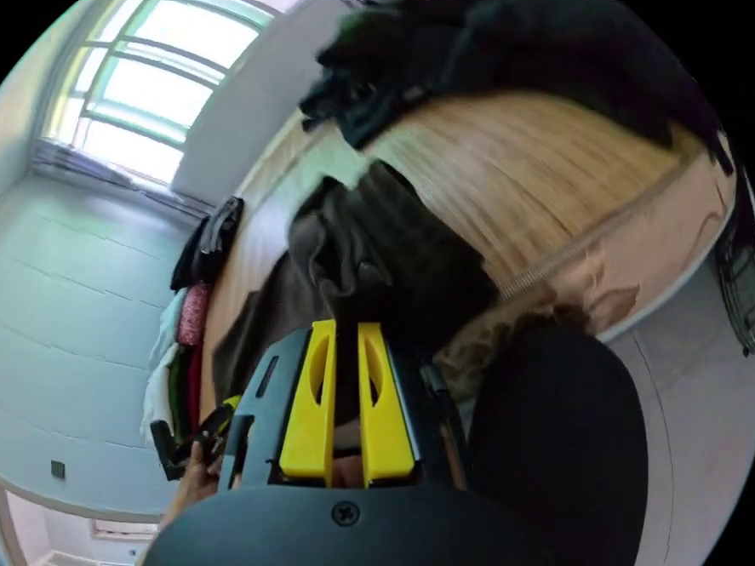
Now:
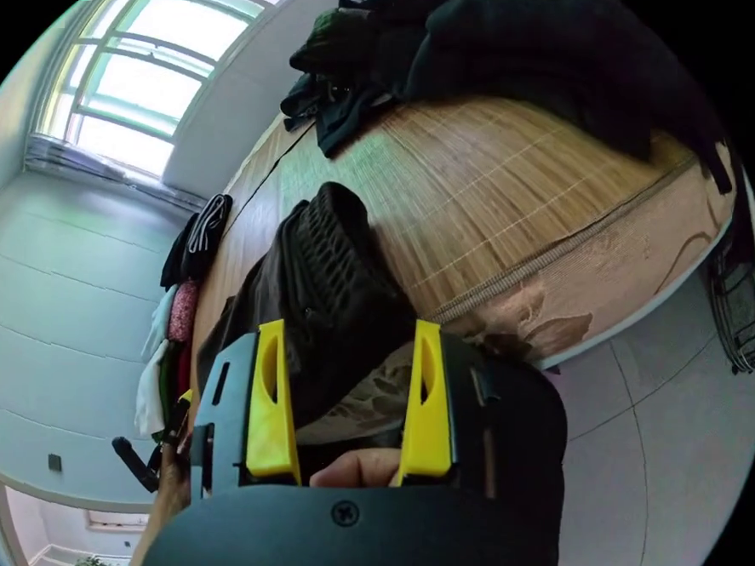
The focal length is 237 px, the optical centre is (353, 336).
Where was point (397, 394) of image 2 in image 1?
[458, 379]
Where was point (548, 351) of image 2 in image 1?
[602, 326]
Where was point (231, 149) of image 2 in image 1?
[240, 156]
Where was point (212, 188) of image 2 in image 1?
[221, 194]
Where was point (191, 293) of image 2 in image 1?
[202, 295]
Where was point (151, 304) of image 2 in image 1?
[158, 309]
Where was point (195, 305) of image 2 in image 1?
[206, 308]
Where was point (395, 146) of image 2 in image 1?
[432, 136]
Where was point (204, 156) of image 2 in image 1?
[213, 163]
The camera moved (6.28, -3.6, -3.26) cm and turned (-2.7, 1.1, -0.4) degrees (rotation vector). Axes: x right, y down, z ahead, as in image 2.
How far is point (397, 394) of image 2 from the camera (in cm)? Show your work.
Same point in image 1: (458, 379)
Lens distortion: too large to triangulate
Depth ≈ 29.9 cm
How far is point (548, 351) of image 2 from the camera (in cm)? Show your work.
Same point in image 1: (602, 326)
Lens distortion: too large to triangulate
Depth ≈ 22.6 cm
